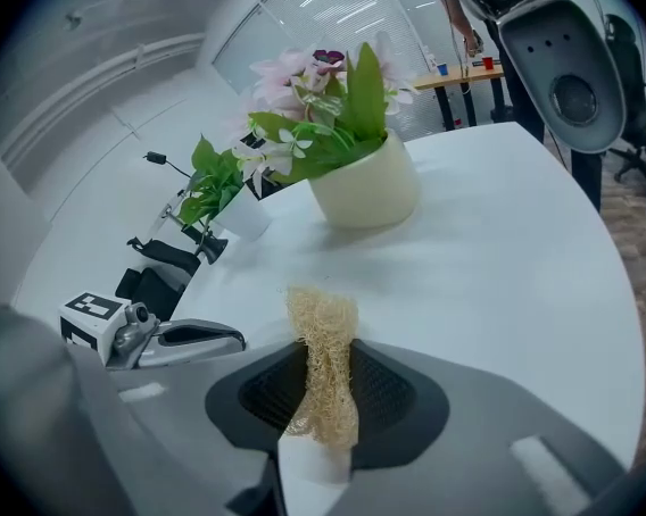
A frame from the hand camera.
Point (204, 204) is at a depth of 289 mm.
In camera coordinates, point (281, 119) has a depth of 118 mm.
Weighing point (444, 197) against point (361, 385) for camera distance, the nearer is point (361, 385).
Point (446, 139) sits 207 mm from the camera.
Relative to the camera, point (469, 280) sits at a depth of 102 mm.
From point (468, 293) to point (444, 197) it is 111 mm.
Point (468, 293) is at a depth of 98 mm.
